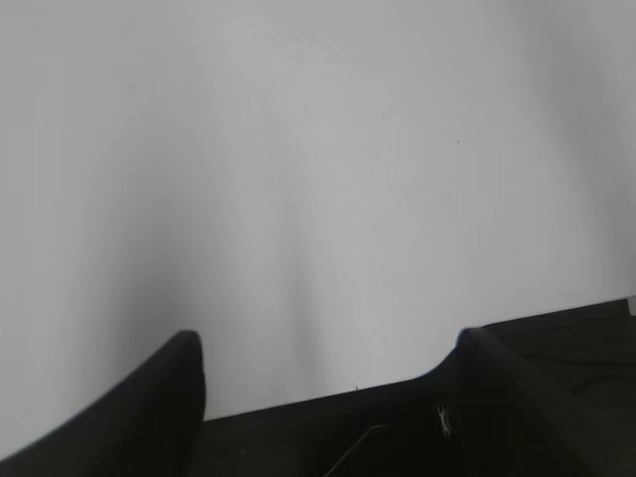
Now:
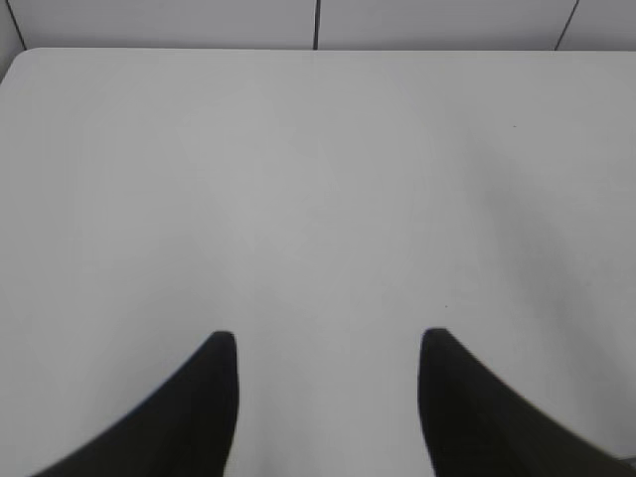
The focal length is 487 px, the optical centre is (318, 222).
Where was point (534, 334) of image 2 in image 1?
[554, 168]
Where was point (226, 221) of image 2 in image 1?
[174, 52]
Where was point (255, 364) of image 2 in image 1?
[236, 234]
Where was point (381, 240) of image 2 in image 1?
[372, 63]
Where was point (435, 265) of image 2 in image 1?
[440, 91]
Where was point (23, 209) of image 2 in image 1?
out of view
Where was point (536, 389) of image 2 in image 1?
[552, 232]
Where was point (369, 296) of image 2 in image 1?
[361, 140]
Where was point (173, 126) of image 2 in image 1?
out of view
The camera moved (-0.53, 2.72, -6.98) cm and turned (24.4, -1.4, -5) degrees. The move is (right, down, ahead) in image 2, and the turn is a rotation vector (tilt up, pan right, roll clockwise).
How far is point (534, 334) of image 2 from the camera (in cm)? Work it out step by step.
Match in image 1: (554, 168)
Lens distortion: small
Without the rotation = (554, 168) rotated by (-24.4, 1.4, 5) degrees = (577, 405)
Shift in y = 405 - 334 = 71 px
Pixels from centre = 405 - 222 = 183 px
Depth = (focal length * move down - pixels from centre * move ahead) / shift = (487 * 2.72 - 183 * (-6.98)) / 71 = (1324.64 - (-1277.34)) / 71 = 2601.98 / 71 = 36.6 cm
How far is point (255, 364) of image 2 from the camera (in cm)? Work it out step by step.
Match in image 1: (236, 234)
Lens distortion: small
Without the rotation = (236, 234) rotated by (-24.4, 1.4, 5) degrees = (230, 449)
Shift in y = 449 - 364 = 85 px
Pixels from centre = 449 - 222 = 227 px
Depth = (focal length * move down - pixels from centre * move ahead) / shift = (487 * 2.72 - 227 * (-6.98)) / 85 = (1324.64 - (-1584.46)) / 85 = 2909.1 / 85 = 34.2 cm
